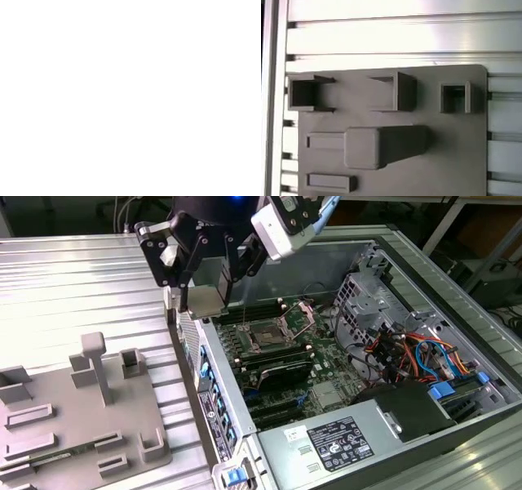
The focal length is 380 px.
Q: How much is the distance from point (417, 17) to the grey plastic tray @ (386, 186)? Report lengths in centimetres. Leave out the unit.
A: 18
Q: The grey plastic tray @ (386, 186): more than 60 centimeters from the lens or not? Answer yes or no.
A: No
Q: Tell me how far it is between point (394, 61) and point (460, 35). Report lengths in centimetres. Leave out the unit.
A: 7
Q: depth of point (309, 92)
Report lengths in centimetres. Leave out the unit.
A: 41
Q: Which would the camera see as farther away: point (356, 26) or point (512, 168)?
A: point (356, 26)
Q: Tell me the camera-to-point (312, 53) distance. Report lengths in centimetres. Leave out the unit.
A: 43
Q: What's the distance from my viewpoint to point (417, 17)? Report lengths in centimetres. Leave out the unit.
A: 39
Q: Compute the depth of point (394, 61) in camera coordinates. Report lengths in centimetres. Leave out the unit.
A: 39
